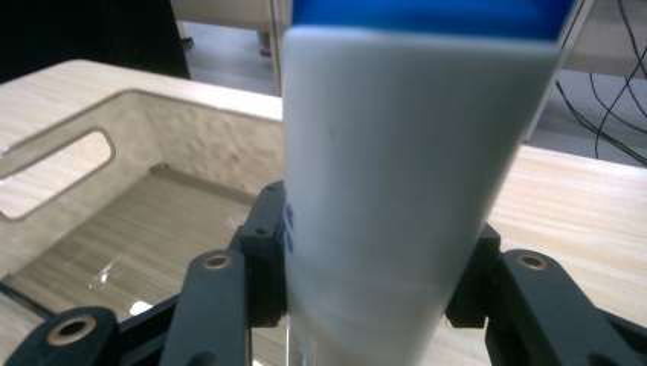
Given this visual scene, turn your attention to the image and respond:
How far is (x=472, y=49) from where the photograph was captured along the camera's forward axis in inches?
1.48

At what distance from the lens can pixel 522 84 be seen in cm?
4.1

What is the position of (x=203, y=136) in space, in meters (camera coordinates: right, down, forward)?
(-0.095, -0.037, 0.264)

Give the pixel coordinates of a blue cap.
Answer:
[432, 14]

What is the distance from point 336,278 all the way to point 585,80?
2250mm

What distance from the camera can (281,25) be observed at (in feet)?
4.879

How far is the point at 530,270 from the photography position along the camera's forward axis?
0.216ft

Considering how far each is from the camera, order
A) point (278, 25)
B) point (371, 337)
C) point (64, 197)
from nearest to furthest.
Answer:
point (371, 337) → point (64, 197) → point (278, 25)

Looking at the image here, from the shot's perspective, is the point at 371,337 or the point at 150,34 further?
the point at 150,34

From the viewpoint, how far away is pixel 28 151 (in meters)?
0.213

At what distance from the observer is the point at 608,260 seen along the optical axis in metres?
0.223

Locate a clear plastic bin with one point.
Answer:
(115, 189)

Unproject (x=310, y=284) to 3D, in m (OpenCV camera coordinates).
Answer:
(-0.002, 0.020, 0.067)

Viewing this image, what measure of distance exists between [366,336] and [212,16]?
1862 mm

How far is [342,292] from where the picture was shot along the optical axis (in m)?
0.063

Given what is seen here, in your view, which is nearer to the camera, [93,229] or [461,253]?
[461,253]

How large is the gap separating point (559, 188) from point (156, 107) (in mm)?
338

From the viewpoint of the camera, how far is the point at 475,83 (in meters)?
0.039

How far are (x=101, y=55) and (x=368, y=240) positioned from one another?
5.005 feet
